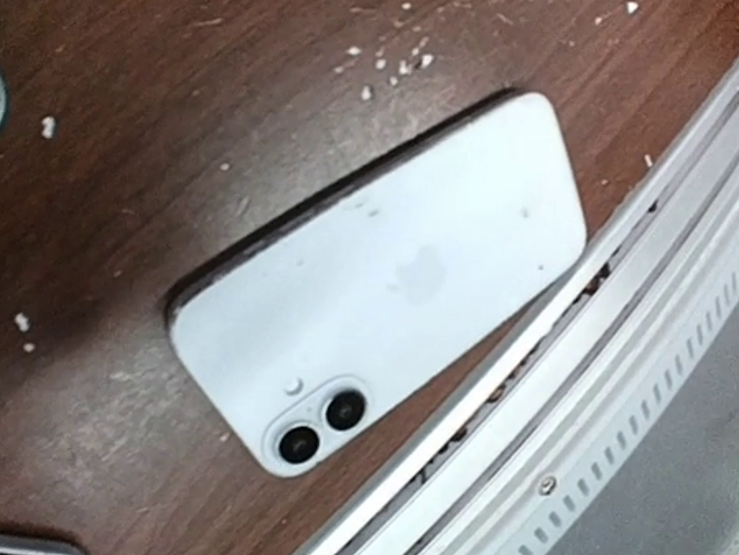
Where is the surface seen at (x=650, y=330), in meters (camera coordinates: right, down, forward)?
(0.140, 0.025, 0.250)

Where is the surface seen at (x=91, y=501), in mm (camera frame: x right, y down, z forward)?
(-85, 67, 145)

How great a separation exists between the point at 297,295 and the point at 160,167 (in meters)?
0.052

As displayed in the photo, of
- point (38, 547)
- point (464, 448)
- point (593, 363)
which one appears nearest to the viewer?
point (38, 547)

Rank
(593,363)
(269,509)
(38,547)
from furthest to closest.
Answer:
(593,363) → (269,509) → (38,547)

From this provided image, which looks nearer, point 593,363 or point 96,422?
point 96,422

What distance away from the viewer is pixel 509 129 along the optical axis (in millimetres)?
176

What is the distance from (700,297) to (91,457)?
29.5 cm

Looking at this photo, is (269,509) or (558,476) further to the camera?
(558,476)

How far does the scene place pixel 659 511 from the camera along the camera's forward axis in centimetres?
31.5

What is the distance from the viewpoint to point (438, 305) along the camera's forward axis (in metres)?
0.181

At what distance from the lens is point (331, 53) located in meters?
0.148

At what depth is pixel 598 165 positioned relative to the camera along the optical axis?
20.8cm

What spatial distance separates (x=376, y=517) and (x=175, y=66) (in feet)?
0.558

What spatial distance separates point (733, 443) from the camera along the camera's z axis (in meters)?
0.355

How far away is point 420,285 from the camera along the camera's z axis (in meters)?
0.177

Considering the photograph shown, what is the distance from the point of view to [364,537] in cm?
19.8

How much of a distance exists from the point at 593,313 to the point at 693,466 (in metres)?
0.198

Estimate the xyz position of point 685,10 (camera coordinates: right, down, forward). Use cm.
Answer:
(15.0, -13.0, 21.6)

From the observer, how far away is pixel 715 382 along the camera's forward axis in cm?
30.5

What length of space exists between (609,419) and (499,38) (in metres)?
0.186

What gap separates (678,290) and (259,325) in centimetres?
21.5
